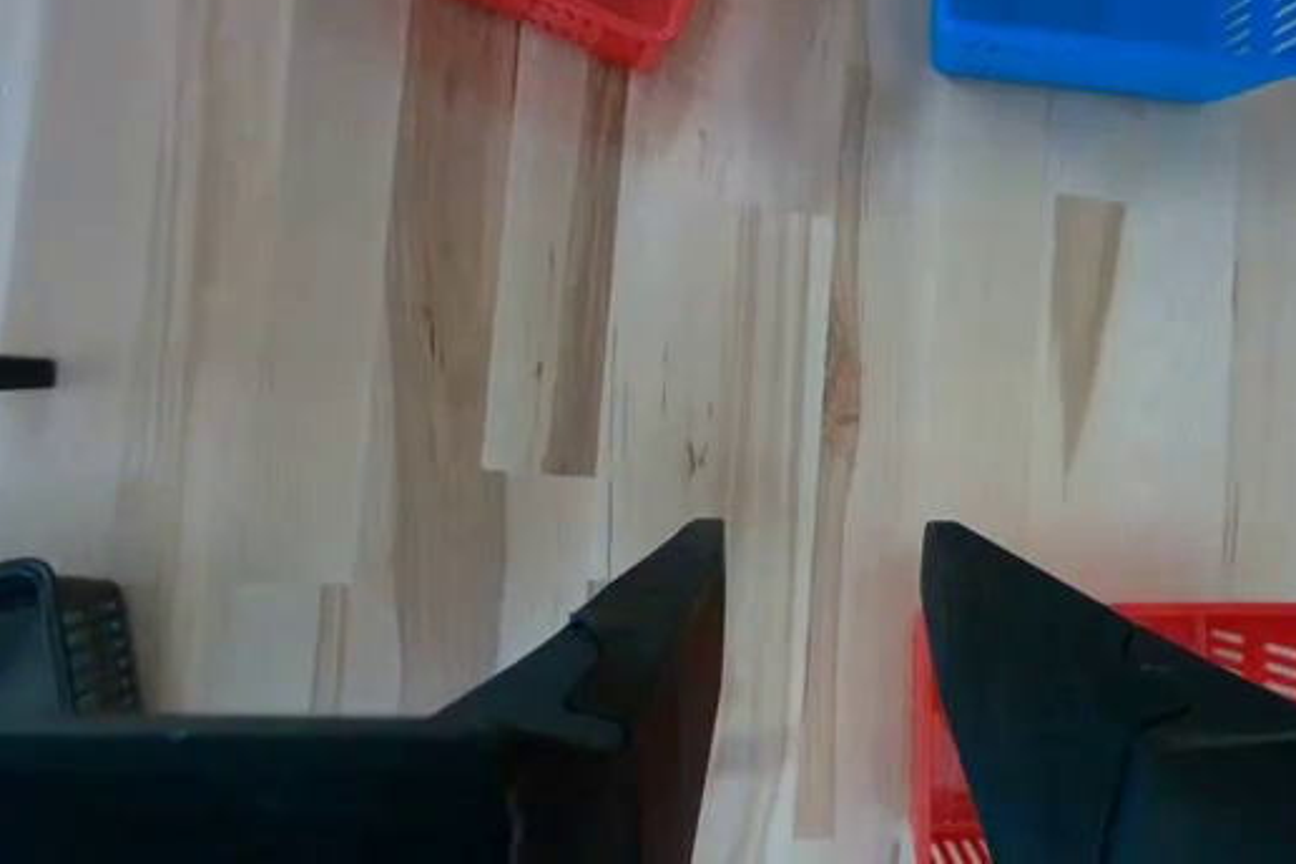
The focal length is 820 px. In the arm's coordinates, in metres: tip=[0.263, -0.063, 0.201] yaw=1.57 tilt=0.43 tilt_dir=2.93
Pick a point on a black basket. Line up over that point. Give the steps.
Black basket: at (81, 646)
Going straight down, the gripper lands at: (740, 507)
Offset right in the picture ≈ -0.219 m
Offset up in the picture ≈ -0.043 m
Picture right, in the arm's axes = (cos(yaw), sin(yaw)) = (cos(1.57), sin(1.57)) = (0.001, 1.000)
Picture up, in the arm's axes = (-sin(yaw), cos(yaw)) = (-1.000, 0.001)
Move = offset right × picture right + offset up × picture up = -0.219 × (0.001, 1.000) + (-0.043) × (-1.000, 0.001) = (0.043, -0.219) m
New position = tip + move = (0.263, -0.063) + (0.043, -0.219) = (0.306, -0.282) m
Length of the move = √(0.043² + (-0.219)²) = 0.223 m
Lined up before the move (within 0.02 m)? 0.223 ≥ 0.02, so no
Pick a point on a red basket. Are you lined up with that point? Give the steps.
Red basket: at (1269, 639)
Going straight down, the gripper lands at: (740, 507)
Offset right in the picture ≈ 0.200 m
Offset up in the picture ≈ -0.050 m
Picture right, in the arm's axes = (cos(yaw), sin(yaw)) = (cos(1.57), sin(1.57)) = (0.001, 1.000)
Picture up, in the arm's axes = (-sin(yaw), cos(yaw)) = (-1.000, 0.001)
Move = offset right × picture right + offset up × picture up = 0.200 × (0.001, 1.000) + (-0.050) × (-1.000, 0.001) = (0.050, 0.200) m
New position = tip + move = (0.263, -0.063) + (0.050, 0.200) = (0.313, 0.137) m
Length of the move = √(0.050² + 0.200²) = 0.206 m
Lined up (within 0.02 m)? 0.206 ≥ 0.02, so no
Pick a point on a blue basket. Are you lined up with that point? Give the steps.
Blue basket: at (1046, 38)
Going straight down, the gripper lands at: (740, 507)
Offset right in the picture ≈ 0.109 m
Offset up in the picture ≈ 0.172 m
Picture right, in the arm's axes = (cos(yaw), sin(yaw)) = (cos(1.57), sin(1.57)) = (0.001, 1.000)
Picture up, in the arm's axes = (-sin(yaw), cos(yaw)) = (-1.000, 0.001)
Move = offset right × picture right + offset up × picture up = 0.109 × (0.001, 1.000) + 0.172 × (-1.000, 0.001) = (-0.172, 0.109) m
New position = tip + move = (0.263, -0.063) + (-0.172, 0.109) = (0.091, 0.046) m
Length of the move = √((-0.172)² + 0.109²) = 0.204 m
Lined up (within 0.02 m)? 0.204 ≥ 0.02, so no
